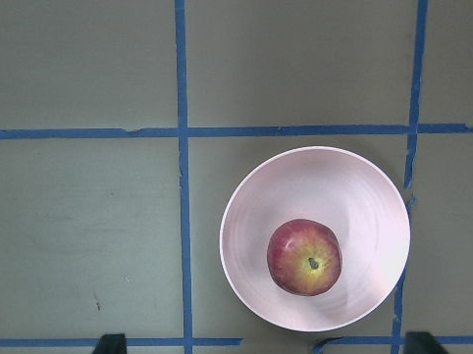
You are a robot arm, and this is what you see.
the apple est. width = 2.7 inches.
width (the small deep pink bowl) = 7.7 inches.
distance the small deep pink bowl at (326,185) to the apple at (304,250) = 3.5 inches.
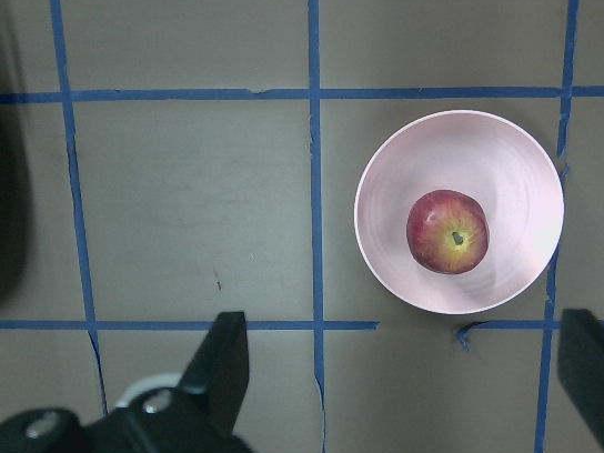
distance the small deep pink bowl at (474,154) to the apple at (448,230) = 3.6 inches.
